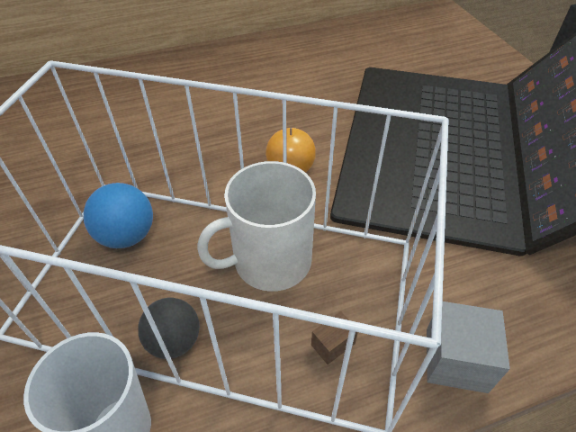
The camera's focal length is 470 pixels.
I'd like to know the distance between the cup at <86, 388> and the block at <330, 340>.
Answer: 8 inches
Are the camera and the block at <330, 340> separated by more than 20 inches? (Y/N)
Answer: N
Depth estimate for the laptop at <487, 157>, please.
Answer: 25 inches
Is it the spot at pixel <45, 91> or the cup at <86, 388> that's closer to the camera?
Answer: the cup at <86, 388>
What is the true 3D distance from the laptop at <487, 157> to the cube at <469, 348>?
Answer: 12 inches
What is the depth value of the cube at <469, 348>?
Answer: 16 inches
